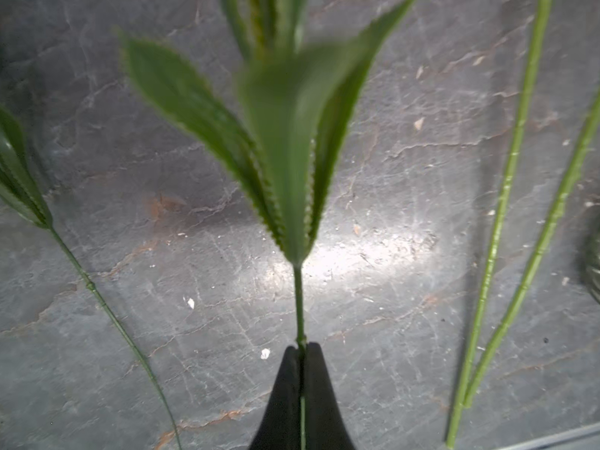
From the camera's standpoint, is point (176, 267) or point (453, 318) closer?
point (176, 267)

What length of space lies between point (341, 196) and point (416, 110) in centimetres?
6.0

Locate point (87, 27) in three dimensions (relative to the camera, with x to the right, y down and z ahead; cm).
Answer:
(-9.5, -8.2, 11.0)

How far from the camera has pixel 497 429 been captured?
0.227 metres

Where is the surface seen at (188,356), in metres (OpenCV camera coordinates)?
(-0.073, 0.081, 0.167)

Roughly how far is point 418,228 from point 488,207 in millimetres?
47

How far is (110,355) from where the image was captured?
0.161 m

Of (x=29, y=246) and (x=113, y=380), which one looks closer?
(x=29, y=246)

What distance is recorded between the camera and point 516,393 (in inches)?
8.48

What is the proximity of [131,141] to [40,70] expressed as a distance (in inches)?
1.75

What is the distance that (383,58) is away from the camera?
12.7cm

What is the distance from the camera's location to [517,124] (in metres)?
0.145

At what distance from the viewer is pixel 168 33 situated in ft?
0.374

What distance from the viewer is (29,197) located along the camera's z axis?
0.117 m

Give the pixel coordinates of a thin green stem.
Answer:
(299, 303)

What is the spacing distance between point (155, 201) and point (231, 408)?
0.484 ft

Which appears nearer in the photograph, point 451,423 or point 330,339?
point 330,339

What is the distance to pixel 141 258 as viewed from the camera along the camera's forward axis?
14.4 centimetres
